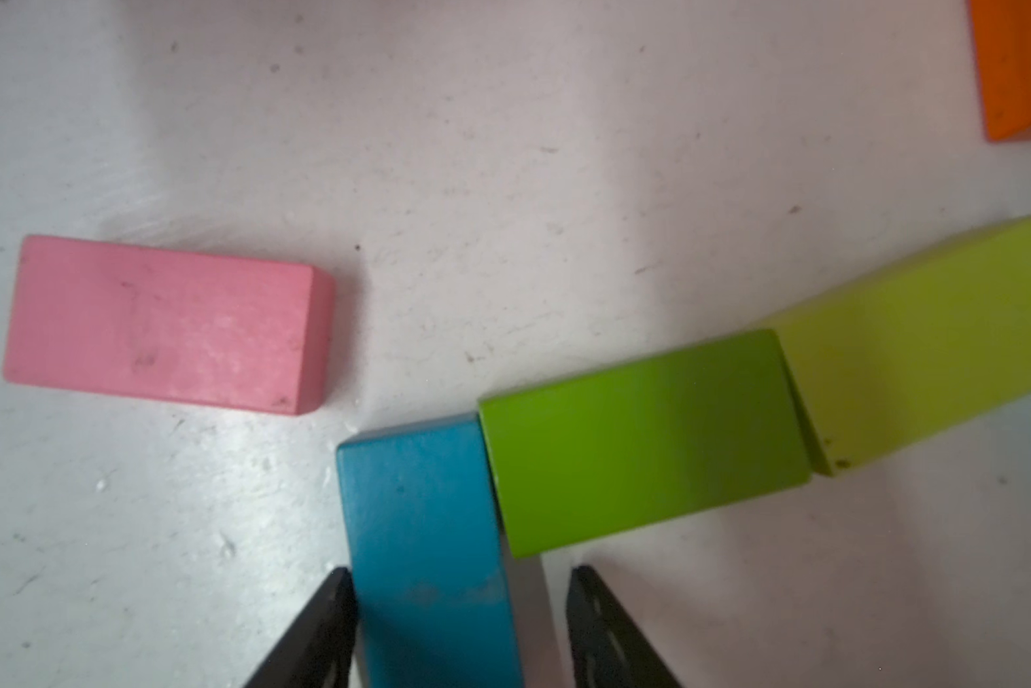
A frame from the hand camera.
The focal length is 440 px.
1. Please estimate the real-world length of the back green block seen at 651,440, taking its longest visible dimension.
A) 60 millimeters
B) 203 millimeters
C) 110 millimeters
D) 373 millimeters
A) 60 millimeters
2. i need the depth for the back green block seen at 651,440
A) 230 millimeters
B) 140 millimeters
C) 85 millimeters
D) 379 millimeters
C) 85 millimeters
